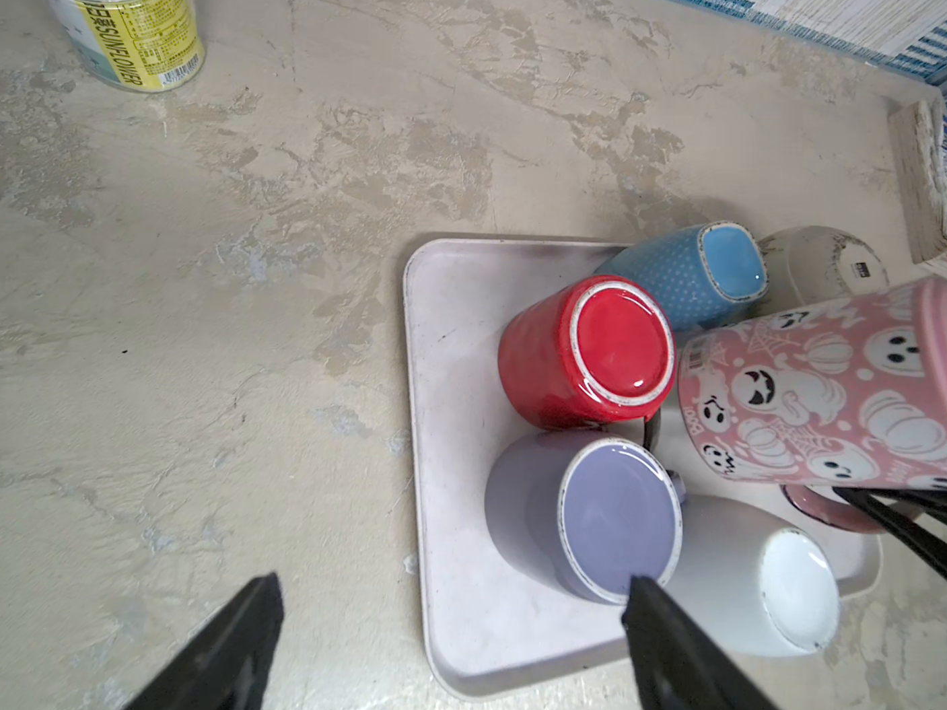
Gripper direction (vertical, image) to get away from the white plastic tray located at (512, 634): up.
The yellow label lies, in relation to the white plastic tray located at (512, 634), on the left side of it in the image.
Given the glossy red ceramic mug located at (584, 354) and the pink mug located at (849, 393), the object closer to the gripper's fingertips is the glossy red ceramic mug.
